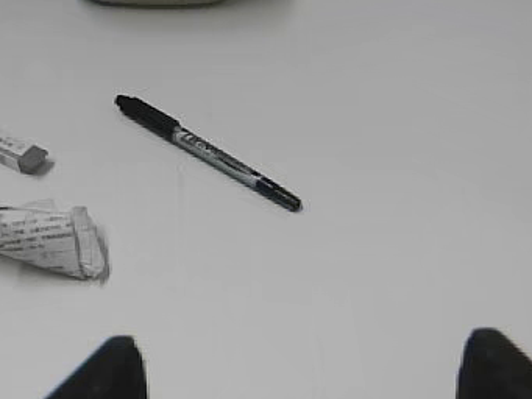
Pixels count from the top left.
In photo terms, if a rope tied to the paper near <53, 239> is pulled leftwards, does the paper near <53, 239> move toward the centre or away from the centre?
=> away from the centre
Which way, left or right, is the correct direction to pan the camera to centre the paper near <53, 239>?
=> left
